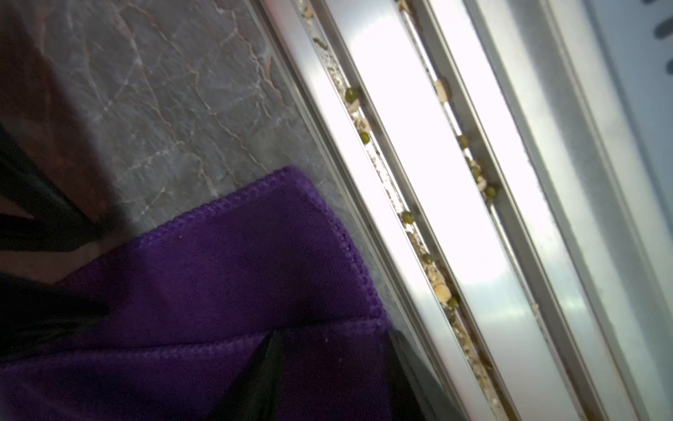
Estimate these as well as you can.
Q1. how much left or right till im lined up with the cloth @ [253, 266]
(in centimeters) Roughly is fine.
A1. Lining my fingers up with the cloth @ [253, 266] takes a sideways move of 3 cm left.

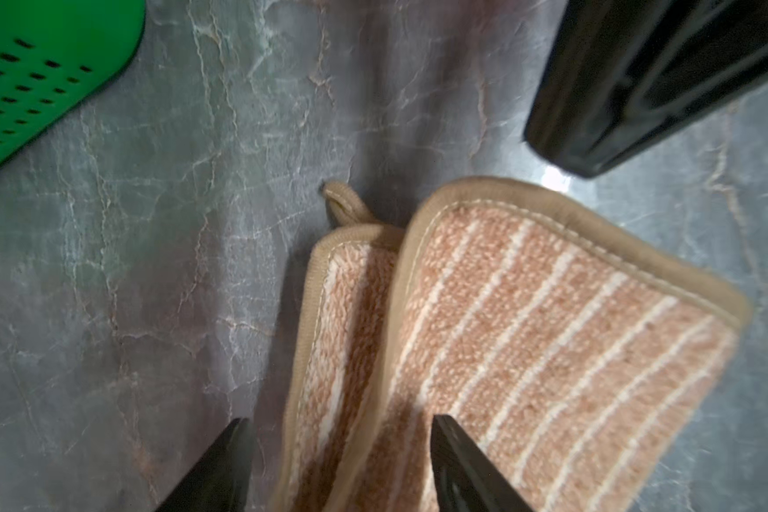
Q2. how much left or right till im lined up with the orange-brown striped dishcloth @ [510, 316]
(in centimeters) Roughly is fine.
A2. Lining my fingers up with the orange-brown striped dishcloth @ [510, 316] takes a sideways move of 6 cm right.

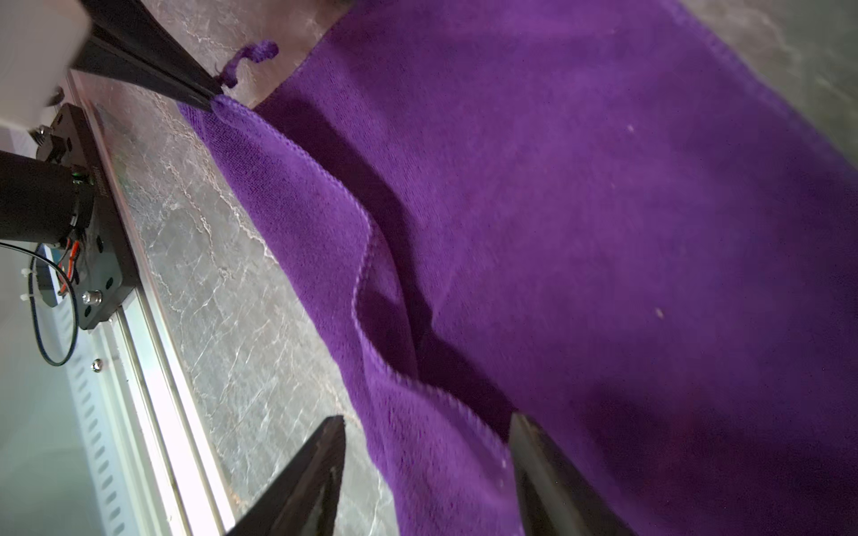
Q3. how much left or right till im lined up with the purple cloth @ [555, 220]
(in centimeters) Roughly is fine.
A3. Lining my fingers up with the purple cloth @ [555, 220] takes a sideways move of 5 cm right.

